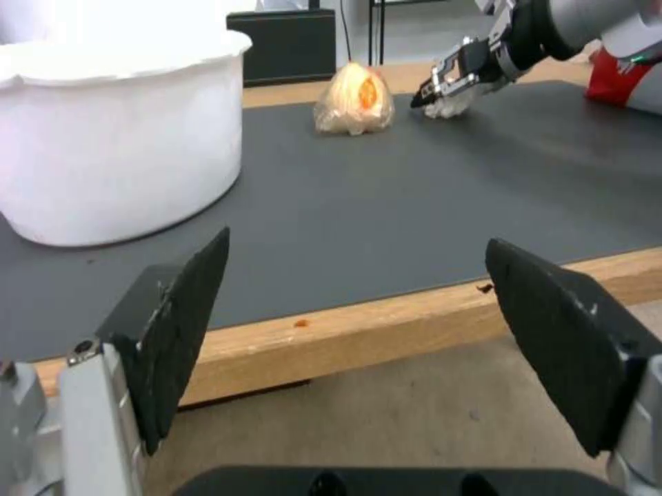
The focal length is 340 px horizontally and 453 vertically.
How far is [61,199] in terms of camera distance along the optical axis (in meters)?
0.223

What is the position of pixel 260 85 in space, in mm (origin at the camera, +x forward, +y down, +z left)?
(650, -241, 136)

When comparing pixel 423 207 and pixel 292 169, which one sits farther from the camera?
pixel 292 169

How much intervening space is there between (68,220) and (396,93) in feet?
1.579

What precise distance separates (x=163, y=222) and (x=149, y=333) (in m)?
0.193

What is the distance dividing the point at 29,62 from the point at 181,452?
36.29 inches

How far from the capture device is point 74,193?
0.729 ft

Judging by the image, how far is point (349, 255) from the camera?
22.8 centimetres

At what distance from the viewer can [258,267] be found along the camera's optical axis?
0.221m

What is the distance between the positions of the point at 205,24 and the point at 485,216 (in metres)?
0.691

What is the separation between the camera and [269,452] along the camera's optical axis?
0.974 metres

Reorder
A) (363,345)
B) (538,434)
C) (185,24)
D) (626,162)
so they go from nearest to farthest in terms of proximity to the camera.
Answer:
(363,345), (626,162), (185,24), (538,434)

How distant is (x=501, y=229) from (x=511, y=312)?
0.151m

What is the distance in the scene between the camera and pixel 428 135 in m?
0.397

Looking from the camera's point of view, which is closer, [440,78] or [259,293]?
[259,293]

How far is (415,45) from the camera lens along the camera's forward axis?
3081 mm

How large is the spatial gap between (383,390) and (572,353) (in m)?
1.089

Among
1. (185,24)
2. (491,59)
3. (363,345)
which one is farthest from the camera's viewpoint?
(185,24)

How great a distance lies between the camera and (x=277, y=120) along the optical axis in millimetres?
466

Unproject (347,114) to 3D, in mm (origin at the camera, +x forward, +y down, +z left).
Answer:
(392, -119, -20)

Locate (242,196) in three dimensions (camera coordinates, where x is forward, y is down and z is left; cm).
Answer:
(29.7, -3.5, 7.8)

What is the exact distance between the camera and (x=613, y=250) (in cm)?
21.9
